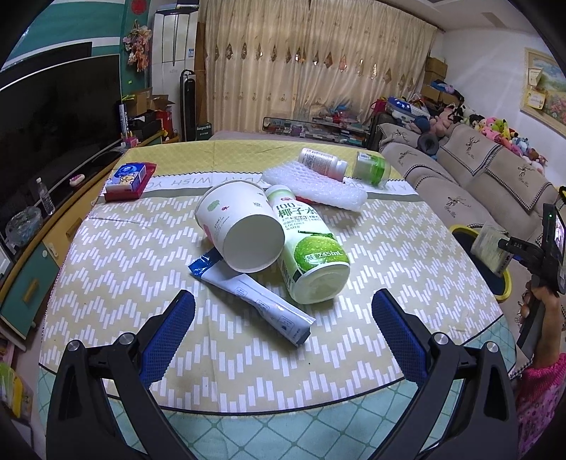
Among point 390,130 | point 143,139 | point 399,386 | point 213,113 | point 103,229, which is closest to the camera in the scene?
point 399,386

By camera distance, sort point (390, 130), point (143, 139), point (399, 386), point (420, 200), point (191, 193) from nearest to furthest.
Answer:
point (399, 386), point (191, 193), point (420, 200), point (143, 139), point (390, 130)

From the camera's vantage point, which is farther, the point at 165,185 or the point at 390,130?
the point at 390,130

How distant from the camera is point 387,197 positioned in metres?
0.370

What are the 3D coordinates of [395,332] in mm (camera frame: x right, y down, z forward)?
(50, 43, 79)

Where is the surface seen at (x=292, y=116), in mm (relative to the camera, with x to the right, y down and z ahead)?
(151, -1556, 2612)

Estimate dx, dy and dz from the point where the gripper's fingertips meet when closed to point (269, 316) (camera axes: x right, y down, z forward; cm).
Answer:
(-0.9, 2.8, 2.6)

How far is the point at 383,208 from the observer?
0.339 metres

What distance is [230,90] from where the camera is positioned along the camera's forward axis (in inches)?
90.78

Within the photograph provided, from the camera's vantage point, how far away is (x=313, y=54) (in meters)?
2.014

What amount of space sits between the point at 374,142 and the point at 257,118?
151.6 centimetres

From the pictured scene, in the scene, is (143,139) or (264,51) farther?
(264,51)

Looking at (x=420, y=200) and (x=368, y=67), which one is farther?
(x=368, y=67)

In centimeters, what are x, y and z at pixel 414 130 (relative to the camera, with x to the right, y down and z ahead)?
(142.5, -110.1, 180.3)

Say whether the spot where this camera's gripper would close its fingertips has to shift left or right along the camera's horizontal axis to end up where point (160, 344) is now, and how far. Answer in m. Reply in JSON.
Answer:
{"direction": "left", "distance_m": 0.047}

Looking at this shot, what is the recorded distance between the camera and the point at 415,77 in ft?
6.300

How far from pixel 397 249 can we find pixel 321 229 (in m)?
0.142

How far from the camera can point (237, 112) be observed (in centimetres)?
251.2

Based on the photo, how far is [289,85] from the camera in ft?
7.757

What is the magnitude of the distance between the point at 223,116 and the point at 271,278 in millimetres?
2914

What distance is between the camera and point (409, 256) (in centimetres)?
25.6

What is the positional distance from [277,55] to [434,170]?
7.321 feet

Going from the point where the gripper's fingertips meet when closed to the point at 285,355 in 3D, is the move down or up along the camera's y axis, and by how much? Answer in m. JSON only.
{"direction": "down", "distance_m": 0.064}

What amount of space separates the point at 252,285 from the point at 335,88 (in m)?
2.972

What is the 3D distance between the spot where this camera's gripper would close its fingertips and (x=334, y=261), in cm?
5.5

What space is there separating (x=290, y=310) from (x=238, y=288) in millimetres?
46

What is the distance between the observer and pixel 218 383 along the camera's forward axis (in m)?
0.132
